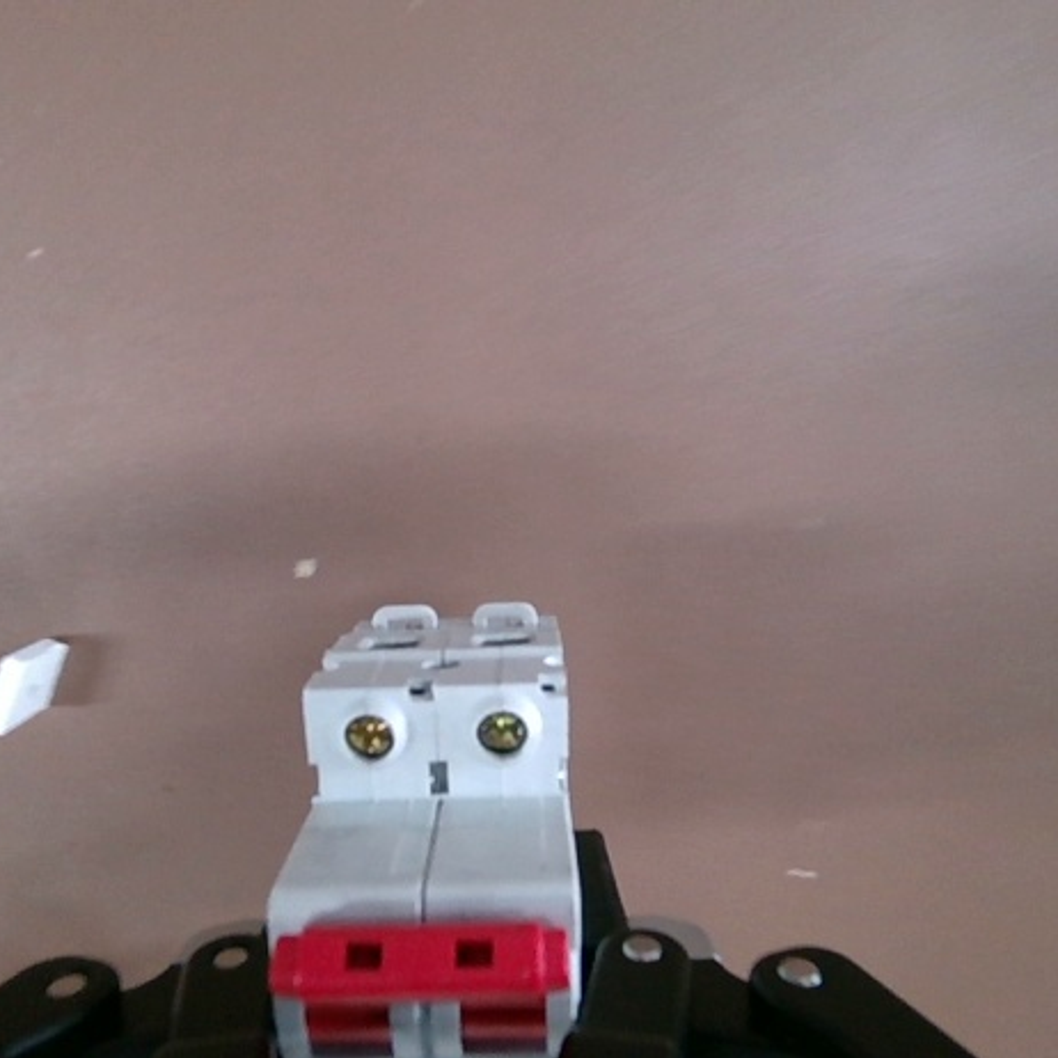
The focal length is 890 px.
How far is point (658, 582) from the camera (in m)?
0.23
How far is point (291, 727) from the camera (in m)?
0.24
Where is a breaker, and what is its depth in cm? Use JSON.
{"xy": [424, 903], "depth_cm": 10.7}
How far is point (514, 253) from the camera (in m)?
0.21
